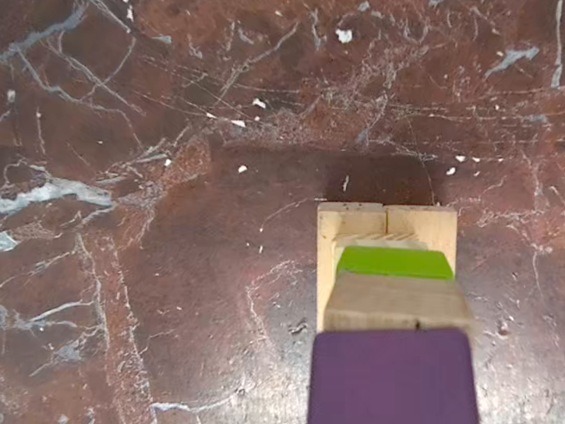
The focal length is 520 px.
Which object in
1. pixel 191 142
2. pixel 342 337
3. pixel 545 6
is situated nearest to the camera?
pixel 342 337

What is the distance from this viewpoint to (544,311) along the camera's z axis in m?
0.20

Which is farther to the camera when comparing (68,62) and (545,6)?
(68,62)

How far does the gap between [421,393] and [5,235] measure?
21.2 centimetres

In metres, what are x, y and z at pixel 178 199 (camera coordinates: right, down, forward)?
(-0.040, -0.005, 0.230)

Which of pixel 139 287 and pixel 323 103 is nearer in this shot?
pixel 323 103

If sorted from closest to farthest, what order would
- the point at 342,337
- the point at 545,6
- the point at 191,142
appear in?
the point at 342,337
the point at 545,6
the point at 191,142

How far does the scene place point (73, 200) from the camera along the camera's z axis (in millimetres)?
240

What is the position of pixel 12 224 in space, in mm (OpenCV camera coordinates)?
(-110, 5, 247)

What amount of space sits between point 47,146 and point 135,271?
2.36 inches

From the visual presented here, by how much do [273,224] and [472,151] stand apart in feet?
0.28

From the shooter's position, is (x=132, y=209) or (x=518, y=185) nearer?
(x=518, y=185)

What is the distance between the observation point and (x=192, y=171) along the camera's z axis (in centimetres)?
22.7

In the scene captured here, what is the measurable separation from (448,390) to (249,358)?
0.15 m

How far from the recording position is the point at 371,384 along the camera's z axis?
90 millimetres

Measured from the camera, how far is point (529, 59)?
192mm

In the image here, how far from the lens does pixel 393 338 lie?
3.66 inches

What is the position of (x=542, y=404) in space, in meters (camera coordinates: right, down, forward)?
(0.111, 0.076, 0.207)

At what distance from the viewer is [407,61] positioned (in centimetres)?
20.3

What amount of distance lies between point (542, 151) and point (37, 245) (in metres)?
0.21

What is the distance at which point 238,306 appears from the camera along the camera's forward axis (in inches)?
9.06

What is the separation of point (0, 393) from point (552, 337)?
0.24m

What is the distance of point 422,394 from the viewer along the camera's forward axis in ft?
0.29
